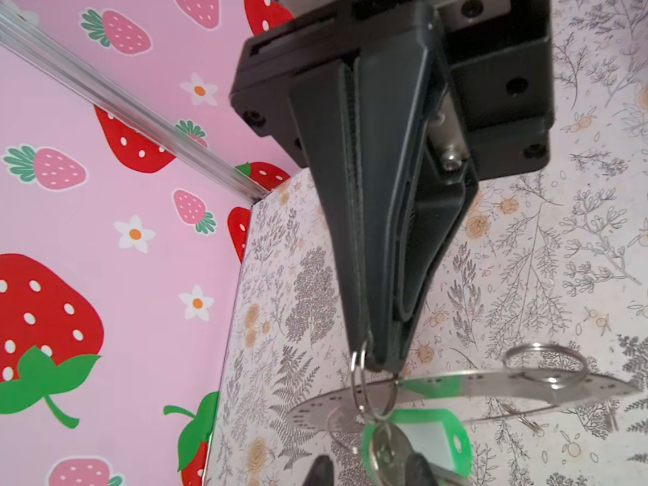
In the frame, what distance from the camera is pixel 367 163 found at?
10.0 centimetres

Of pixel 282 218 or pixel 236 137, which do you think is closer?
pixel 282 218

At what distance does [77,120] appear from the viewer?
694 mm

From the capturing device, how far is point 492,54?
0.354 ft

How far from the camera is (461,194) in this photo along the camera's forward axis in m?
0.129

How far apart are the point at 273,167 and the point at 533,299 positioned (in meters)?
0.643

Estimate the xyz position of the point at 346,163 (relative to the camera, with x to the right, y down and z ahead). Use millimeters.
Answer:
(7, -20, 104)

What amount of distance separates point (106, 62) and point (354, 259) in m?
0.752

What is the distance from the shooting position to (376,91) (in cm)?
10.0

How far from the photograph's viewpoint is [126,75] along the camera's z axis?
71.0 centimetres

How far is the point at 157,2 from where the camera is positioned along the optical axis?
610 millimetres

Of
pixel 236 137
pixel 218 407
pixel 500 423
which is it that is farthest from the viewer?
pixel 236 137

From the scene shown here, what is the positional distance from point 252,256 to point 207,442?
30.4 cm

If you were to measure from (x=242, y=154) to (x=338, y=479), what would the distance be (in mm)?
624

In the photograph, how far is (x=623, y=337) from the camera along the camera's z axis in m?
0.268

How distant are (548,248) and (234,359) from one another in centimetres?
50.4

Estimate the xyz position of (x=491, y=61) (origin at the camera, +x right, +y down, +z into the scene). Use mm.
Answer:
(50, -50, 109)

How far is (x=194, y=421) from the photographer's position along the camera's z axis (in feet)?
2.084

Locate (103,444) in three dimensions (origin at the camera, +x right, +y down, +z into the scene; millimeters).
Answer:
(-290, 253, 545)

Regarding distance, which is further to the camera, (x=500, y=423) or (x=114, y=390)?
(x=114, y=390)

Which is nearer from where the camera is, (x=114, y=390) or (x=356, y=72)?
(x=356, y=72)

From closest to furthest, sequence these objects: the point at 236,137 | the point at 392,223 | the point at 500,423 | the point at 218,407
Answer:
the point at 392,223 < the point at 500,423 < the point at 218,407 < the point at 236,137

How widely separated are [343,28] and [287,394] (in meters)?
0.480
